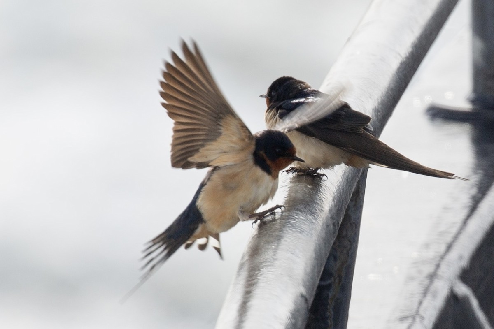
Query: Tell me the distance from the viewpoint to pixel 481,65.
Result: 774 millimetres
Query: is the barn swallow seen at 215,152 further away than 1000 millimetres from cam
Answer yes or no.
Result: no
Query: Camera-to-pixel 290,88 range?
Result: 981 millimetres
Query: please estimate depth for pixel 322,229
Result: 535 millimetres
